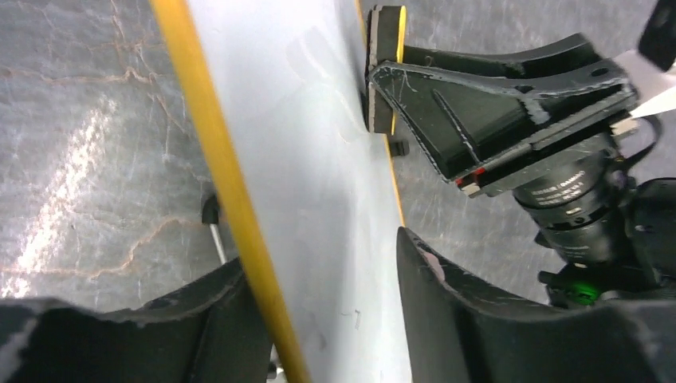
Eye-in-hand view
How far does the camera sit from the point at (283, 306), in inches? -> That's 3.7 in.
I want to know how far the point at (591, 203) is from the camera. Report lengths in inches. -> About 8.1 in.
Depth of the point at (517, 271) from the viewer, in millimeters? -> Maybe 430 mm.
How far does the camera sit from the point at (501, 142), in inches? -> It's roughly 7.6 in from the lens.
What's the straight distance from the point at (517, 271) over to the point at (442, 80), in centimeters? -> My estimate is 33.5 cm.
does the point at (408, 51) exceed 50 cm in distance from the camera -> No
